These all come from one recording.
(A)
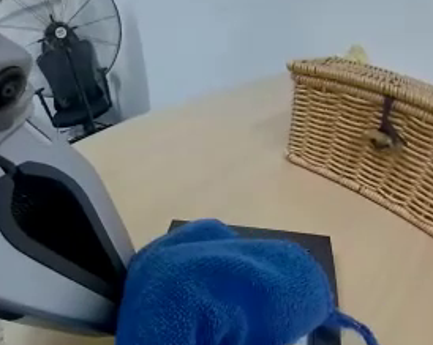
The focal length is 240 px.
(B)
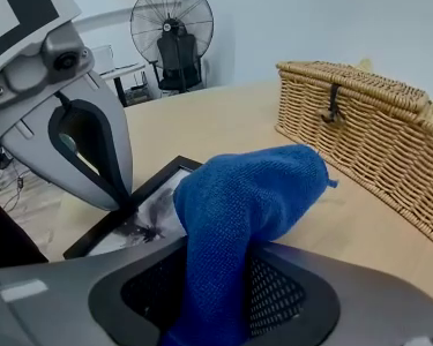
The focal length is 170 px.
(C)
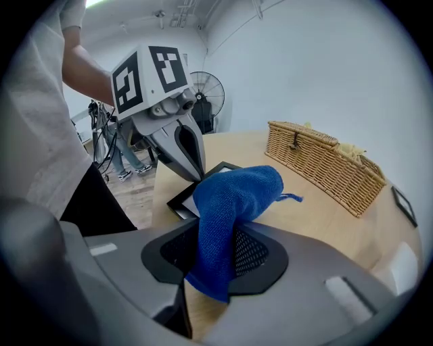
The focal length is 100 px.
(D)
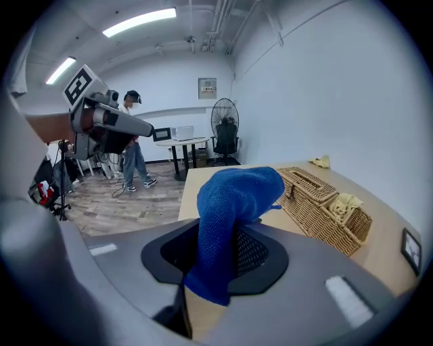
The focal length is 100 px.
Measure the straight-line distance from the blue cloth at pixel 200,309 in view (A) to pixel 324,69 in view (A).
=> ~21.9 centimetres
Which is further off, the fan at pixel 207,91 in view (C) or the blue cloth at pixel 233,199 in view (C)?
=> the fan
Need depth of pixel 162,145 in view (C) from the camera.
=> ~11.6 centimetres
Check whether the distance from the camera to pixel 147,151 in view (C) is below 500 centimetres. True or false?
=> true
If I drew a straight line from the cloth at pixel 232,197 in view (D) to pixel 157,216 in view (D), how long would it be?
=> ~144.0 centimetres
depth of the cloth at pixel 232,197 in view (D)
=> ~9.5 centimetres
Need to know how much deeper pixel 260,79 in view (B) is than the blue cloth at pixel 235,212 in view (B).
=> ~115.1 centimetres
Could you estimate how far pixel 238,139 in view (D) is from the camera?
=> ~243.3 centimetres
